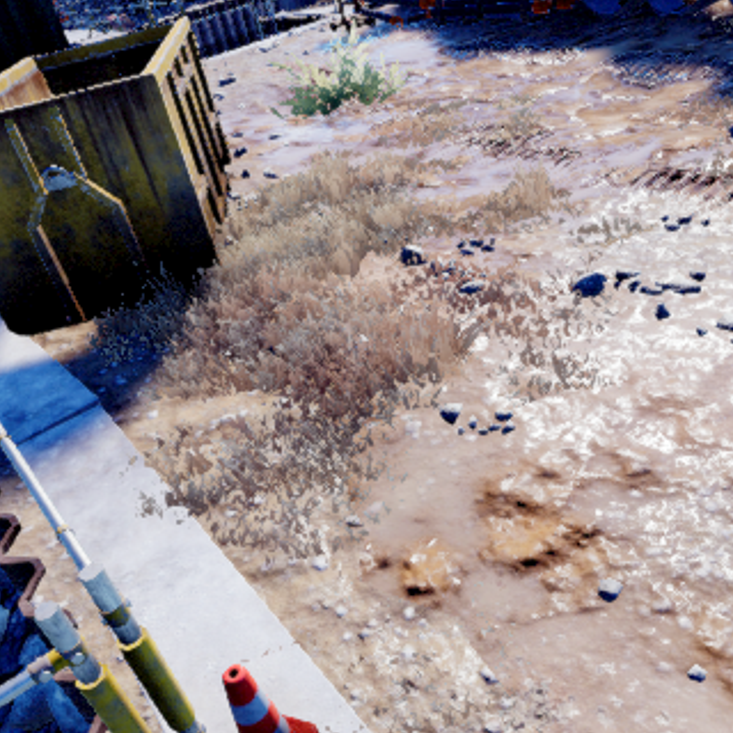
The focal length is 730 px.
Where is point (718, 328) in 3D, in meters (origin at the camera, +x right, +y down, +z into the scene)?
(2.02, -0.20, 4.25)

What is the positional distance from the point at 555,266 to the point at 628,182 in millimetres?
1685

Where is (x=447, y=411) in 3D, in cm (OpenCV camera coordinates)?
(43, 25, 390)

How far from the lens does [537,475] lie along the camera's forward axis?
3.49m

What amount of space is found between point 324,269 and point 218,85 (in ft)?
30.3

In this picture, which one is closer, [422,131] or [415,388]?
[415,388]

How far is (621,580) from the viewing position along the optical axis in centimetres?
290

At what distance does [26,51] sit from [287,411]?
23.8 ft

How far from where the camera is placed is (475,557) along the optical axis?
315 cm

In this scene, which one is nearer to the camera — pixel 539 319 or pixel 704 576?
pixel 704 576

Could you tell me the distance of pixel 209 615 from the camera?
125 inches

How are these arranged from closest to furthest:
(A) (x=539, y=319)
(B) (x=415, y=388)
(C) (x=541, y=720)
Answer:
1. (C) (x=541, y=720)
2. (B) (x=415, y=388)
3. (A) (x=539, y=319)

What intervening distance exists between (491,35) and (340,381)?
10672mm

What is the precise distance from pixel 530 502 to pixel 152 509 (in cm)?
195

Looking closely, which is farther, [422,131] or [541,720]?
[422,131]

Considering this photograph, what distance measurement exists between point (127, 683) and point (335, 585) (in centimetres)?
98

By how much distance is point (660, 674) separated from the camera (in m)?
2.51

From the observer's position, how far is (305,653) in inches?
114

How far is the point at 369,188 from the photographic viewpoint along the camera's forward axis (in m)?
7.49

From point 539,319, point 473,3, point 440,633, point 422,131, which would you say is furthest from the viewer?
point 473,3

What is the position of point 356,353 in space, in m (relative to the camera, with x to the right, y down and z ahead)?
(-0.06, -0.06, 4.24)

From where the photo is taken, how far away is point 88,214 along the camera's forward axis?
5.78 metres

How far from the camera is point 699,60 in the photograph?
9.17 meters
